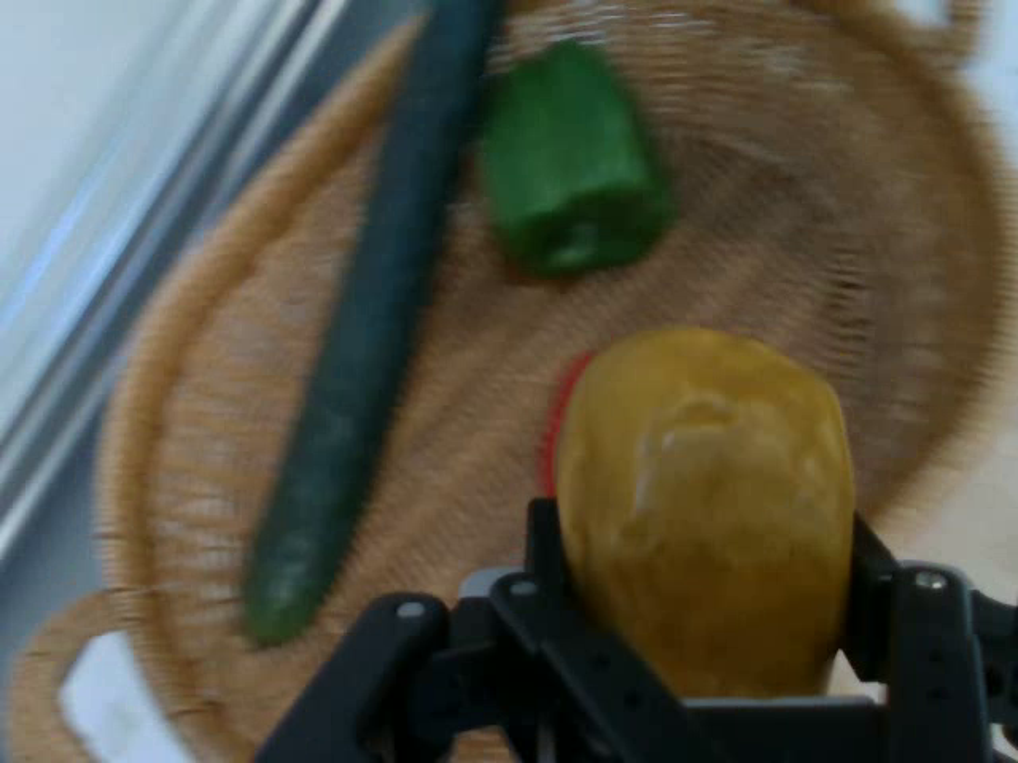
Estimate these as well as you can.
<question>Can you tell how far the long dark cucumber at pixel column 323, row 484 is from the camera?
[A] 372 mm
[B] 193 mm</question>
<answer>[A]</answer>
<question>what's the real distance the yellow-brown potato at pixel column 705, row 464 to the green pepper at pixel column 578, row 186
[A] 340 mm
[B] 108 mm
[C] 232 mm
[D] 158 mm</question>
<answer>[C]</answer>
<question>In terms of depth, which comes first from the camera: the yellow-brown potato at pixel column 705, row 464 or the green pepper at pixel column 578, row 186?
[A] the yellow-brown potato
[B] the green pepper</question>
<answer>[A]</answer>
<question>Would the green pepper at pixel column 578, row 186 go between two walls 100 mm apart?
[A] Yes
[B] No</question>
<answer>[A]</answer>
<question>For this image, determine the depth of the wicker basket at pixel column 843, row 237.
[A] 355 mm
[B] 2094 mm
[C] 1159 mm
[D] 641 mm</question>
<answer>[A]</answer>
